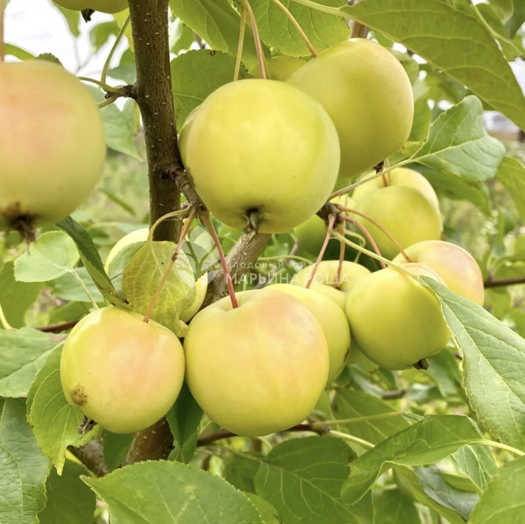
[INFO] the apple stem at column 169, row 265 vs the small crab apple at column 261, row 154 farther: apple stem
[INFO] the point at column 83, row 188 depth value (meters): 0.214
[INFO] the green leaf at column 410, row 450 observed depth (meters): 0.266
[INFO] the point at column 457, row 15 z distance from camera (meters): 0.222
